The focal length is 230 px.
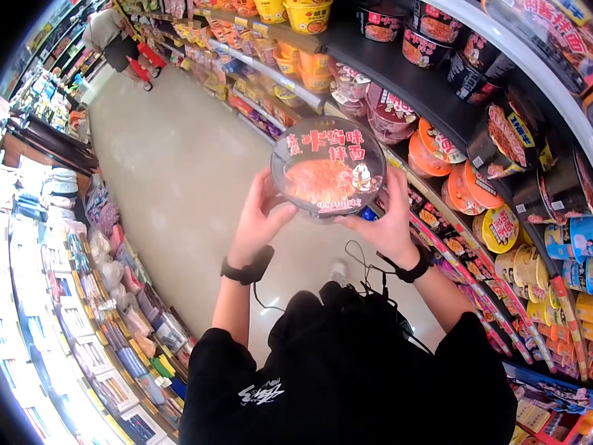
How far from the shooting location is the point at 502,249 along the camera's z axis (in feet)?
1.496

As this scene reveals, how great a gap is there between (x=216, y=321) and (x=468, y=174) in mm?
610

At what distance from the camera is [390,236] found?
0.954 feet

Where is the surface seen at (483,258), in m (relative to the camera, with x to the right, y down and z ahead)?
(0.623, 0.121, 0.568)

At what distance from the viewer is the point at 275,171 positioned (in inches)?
11.11

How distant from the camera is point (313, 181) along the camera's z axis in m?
0.275

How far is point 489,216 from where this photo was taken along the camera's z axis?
18.60 inches

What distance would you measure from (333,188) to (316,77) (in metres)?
0.533

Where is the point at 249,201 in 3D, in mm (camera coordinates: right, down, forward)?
(-68, -30, 324)

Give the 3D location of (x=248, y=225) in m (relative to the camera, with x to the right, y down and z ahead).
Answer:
(-0.070, 0.005, 0.323)

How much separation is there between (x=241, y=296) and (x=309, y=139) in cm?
26.6

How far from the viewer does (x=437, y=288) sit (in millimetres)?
291

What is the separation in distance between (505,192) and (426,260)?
0.304 meters

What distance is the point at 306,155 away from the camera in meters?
0.286

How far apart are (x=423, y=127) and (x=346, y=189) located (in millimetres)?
335

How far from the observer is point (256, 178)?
324 millimetres

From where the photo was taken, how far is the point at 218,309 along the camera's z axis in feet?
1.143

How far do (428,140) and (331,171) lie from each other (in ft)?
1.074
